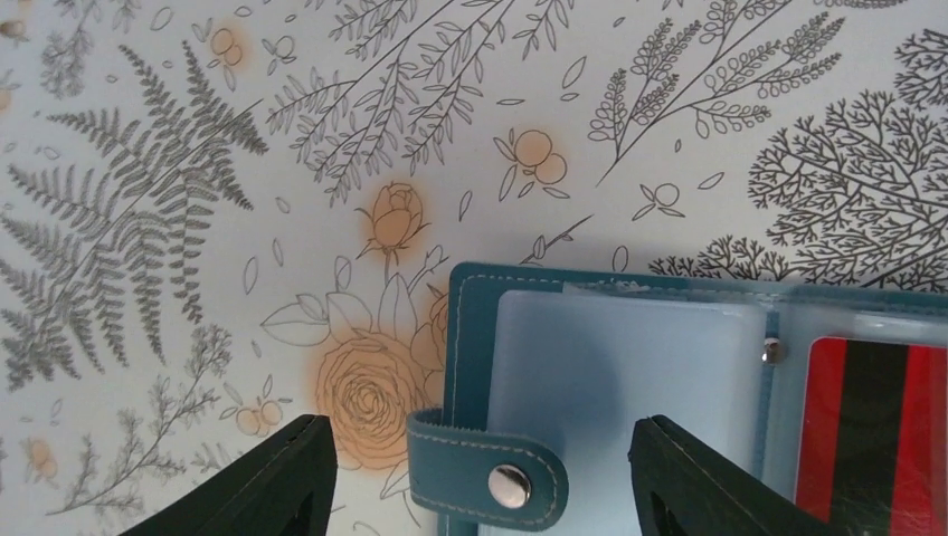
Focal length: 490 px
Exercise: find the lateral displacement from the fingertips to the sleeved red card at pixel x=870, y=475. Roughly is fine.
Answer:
right 0.08 m
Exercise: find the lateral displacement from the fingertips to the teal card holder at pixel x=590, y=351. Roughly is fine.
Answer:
right 0.02 m
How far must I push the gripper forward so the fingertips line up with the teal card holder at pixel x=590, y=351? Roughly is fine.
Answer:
approximately 0.02 m
